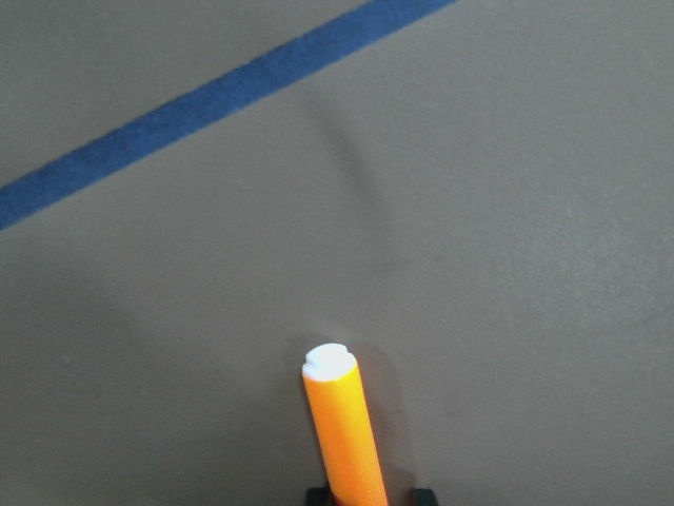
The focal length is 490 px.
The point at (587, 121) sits 14.1 cm from the camera.
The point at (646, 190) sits 14.6 cm from the camera.
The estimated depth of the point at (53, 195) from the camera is 13.6 cm.
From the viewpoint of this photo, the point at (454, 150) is 14.0 cm away.
